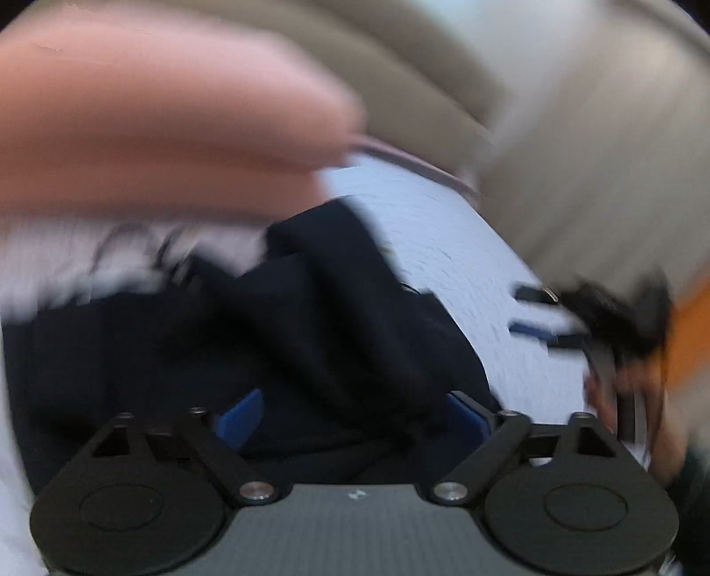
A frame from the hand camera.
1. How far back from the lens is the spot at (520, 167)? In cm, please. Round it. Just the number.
154
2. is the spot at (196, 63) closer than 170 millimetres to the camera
No
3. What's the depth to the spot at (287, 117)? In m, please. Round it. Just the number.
0.34
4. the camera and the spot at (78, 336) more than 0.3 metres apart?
No
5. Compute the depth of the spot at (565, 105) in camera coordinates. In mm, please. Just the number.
1252
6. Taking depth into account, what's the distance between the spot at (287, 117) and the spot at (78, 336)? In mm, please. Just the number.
322
